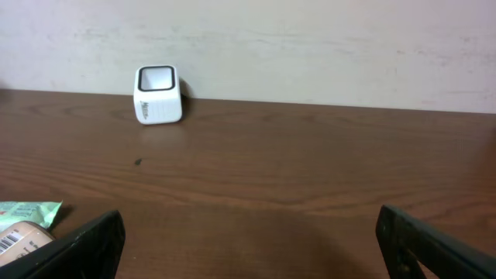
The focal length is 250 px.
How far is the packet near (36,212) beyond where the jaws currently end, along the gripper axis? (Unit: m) 0.14 m
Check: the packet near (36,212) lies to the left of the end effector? Yes
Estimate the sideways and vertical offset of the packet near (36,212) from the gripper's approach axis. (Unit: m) 0.23 m left / 0.12 m down
